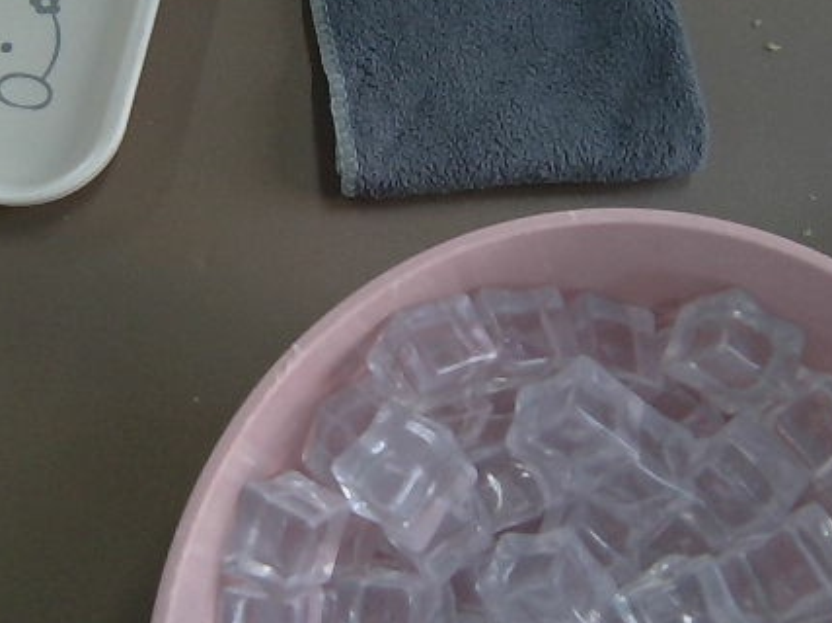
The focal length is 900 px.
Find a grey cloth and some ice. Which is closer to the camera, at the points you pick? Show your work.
Grey cloth: at (501, 37), depth: about 30.4 cm
Ice: at (289, 522), depth: about 20.9 cm
Depths: 20.9 < 30.4
Closer to the camera: ice
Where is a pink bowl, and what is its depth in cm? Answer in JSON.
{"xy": [651, 259], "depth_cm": 21.1}
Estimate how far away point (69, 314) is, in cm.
28.7
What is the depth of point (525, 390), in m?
0.23
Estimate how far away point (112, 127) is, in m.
0.29
